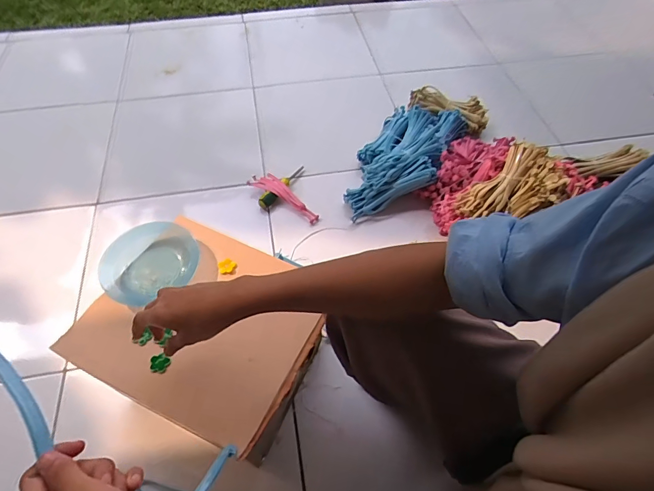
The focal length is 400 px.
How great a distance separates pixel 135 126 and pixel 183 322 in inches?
62.19

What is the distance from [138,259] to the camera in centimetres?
55.4

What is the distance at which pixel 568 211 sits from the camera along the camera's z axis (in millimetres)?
275

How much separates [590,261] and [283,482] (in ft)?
1.870

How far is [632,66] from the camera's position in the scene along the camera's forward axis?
131.4 cm

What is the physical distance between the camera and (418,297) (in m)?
0.368

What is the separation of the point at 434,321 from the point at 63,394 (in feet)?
2.174

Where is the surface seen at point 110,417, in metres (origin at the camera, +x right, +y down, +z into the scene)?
(-0.361, 0.286, 0.667)

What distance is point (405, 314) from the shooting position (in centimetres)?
37.5

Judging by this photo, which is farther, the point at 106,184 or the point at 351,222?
the point at 106,184

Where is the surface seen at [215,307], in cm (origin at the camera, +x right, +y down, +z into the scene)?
(-10.4, 5.8, 37.5)

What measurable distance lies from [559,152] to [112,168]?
1796mm

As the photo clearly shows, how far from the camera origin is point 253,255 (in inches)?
22.49

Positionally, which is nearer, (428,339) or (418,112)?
(428,339)

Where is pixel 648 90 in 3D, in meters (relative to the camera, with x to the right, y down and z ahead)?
(1.111, -0.537, 1.383)

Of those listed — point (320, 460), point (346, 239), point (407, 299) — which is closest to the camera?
point (407, 299)

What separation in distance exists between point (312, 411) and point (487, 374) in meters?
0.368

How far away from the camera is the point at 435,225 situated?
896mm

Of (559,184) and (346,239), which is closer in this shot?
(559,184)

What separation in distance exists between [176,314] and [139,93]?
4.512ft

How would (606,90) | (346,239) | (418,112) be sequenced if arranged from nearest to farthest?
(346,239)
(418,112)
(606,90)

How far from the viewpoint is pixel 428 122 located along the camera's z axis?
94.5 cm

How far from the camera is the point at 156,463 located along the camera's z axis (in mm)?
634
